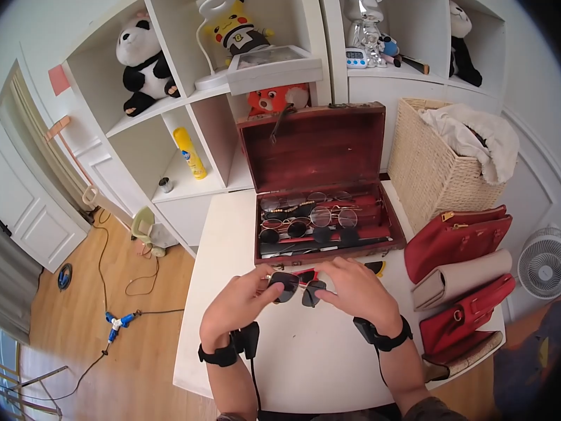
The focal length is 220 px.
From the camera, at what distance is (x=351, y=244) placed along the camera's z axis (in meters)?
0.509

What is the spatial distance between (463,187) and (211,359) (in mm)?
584

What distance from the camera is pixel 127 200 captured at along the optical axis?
1.426 meters

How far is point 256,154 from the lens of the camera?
2.005 ft

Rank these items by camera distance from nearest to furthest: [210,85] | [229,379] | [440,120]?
[229,379]
[440,120]
[210,85]

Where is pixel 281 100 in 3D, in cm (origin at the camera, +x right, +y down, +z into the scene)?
(0.8, -34.0, 60.1)

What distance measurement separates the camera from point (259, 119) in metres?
0.458

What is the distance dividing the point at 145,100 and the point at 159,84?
0.096m

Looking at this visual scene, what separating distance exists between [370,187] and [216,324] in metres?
0.534

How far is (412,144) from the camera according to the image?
46.8 cm

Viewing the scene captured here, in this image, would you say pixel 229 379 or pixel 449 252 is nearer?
pixel 229 379

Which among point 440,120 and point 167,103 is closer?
point 440,120

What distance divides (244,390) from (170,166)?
34.76 inches

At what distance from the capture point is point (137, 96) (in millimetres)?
489

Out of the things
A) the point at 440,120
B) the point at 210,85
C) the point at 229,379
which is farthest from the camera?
the point at 210,85

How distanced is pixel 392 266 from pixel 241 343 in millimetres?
395

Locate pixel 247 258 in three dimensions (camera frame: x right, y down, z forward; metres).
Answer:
(-0.095, 0.139, 0.605)

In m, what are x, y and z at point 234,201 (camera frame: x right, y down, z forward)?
(-0.159, -0.032, 0.741)

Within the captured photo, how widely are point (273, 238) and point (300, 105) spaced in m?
0.419

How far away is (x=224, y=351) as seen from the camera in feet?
0.825

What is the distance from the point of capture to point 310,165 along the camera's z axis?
24.98 inches

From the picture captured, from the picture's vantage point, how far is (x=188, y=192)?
78.4 cm
